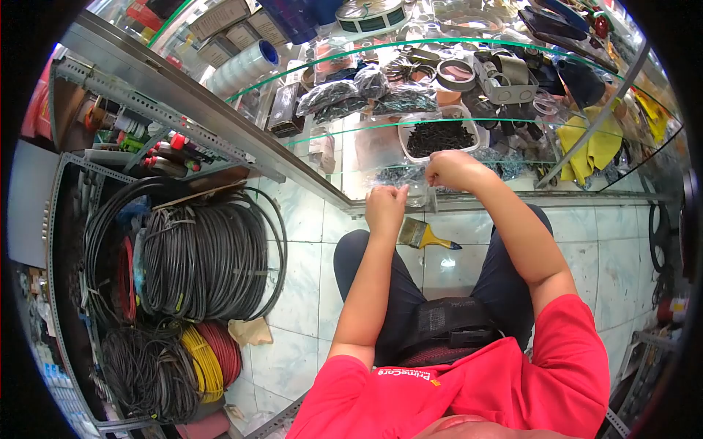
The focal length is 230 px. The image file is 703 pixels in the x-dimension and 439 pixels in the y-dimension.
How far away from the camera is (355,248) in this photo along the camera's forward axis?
477 millimetres

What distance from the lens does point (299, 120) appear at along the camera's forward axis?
1.269ft

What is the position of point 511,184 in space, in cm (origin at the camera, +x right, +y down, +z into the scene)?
(48.2, -12.6, 56.8)

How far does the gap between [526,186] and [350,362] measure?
0.70 meters

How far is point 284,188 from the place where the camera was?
1066mm

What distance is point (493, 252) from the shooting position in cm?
39.3

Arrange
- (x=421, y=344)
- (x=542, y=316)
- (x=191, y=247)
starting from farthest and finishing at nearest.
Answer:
(x=191, y=247), (x=421, y=344), (x=542, y=316)

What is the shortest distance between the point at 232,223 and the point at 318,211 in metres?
0.42

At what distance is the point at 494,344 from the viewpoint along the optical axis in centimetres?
25.1

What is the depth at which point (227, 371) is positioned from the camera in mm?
839

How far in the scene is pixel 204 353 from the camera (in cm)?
76.8

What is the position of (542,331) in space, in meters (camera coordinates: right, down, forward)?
(0.234, 0.134, 0.184)

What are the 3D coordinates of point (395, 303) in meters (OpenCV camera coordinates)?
(0.084, 0.162, 0.444)

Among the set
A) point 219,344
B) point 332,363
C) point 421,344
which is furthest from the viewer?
point 219,344

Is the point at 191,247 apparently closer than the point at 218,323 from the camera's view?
Yes

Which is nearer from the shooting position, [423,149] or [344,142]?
[423,149]

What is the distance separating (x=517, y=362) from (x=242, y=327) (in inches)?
43.88

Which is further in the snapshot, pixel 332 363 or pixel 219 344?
pixel 219 344

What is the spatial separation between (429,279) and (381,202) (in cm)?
45.7

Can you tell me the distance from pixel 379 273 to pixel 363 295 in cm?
4.7

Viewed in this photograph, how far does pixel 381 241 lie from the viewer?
1.273 ft

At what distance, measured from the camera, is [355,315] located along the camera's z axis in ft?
1.18

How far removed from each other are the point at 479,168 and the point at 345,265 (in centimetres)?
32.4
